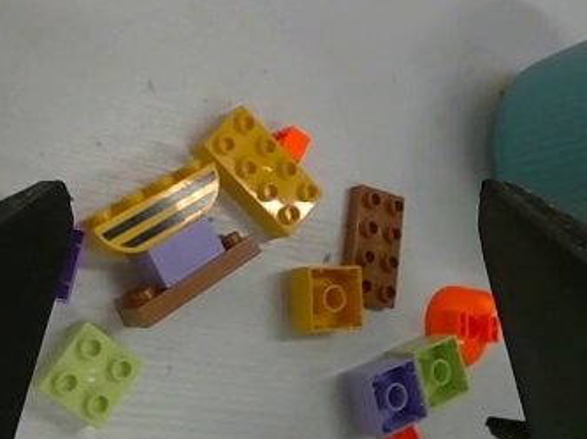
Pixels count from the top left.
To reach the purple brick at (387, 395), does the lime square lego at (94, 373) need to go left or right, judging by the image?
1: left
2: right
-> 2: right
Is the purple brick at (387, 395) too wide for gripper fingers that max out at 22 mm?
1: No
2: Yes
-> 2: Yes
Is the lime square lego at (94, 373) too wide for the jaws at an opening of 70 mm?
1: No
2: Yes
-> 1: No
